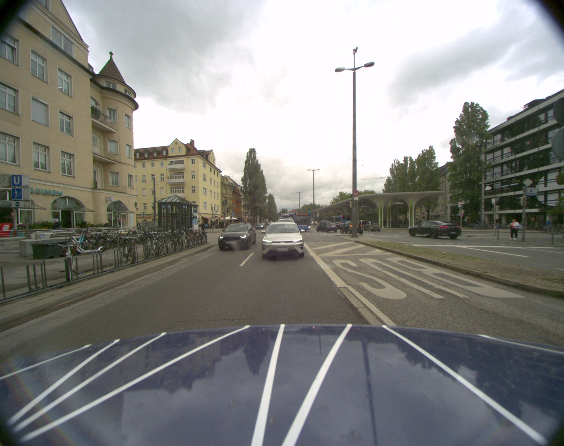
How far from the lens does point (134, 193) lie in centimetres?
2601

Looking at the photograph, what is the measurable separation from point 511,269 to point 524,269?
120cm

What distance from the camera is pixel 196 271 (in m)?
6.99

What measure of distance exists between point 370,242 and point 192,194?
148 ft

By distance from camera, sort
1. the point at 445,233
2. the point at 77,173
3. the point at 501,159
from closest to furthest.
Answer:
the point at 445,233 < the point at 77,173 < the point at 501,159

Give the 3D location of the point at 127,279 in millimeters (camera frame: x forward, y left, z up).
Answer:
(5792, 4555, -1577)

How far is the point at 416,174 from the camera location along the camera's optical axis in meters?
70.2

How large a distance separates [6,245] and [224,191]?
5647 centimetres

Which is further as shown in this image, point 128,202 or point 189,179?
point 189,179

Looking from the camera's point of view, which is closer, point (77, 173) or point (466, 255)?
point (466, 255)

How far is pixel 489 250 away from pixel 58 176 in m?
32.4

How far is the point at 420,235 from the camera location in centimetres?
2129

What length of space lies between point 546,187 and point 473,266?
158 ft

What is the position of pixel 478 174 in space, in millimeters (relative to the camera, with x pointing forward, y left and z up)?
(41463, -40905, 10561)

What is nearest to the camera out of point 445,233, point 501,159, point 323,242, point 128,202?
point 323,242

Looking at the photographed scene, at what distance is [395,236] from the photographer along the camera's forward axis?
1954 centimetres

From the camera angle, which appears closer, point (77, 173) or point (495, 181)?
point (77, 173)

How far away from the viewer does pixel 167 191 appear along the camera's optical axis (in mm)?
48957

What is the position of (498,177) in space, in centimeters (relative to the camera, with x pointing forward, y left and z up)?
(4240, -4604, 1020)

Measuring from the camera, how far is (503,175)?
4119 centimetres

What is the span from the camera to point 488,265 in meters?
6.29

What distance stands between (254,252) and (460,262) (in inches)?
346

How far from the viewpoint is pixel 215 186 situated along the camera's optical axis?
57855mm
